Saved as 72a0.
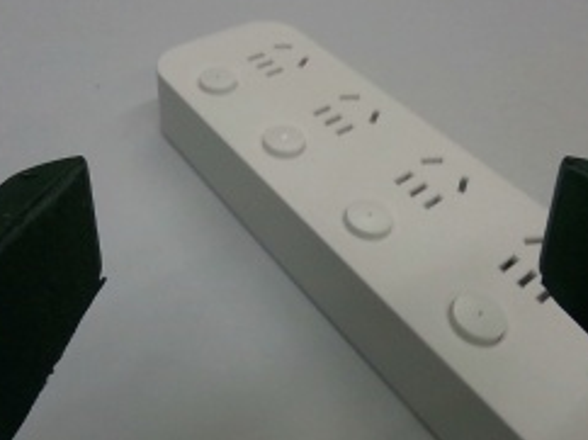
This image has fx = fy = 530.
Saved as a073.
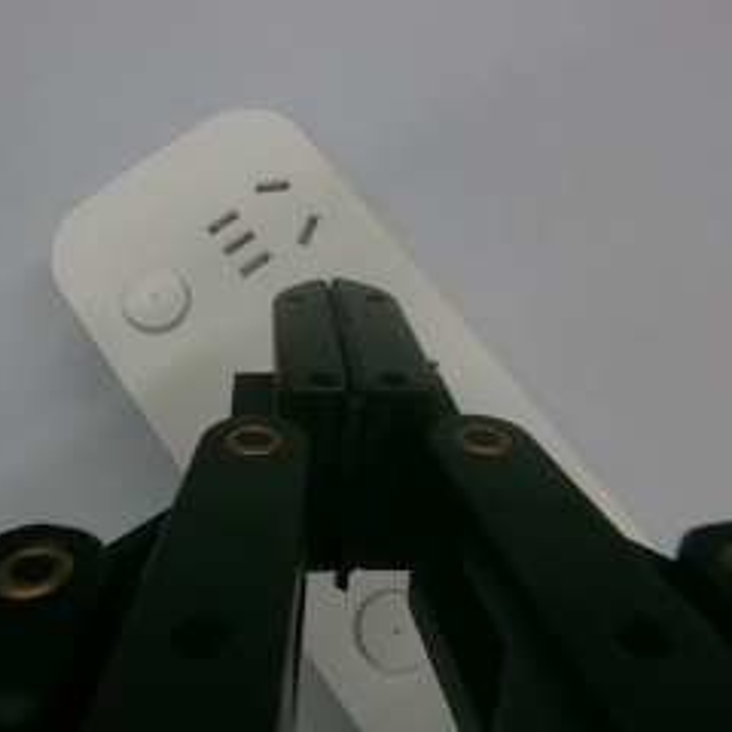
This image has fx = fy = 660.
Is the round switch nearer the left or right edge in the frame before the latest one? Right.
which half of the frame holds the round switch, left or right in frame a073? Left.
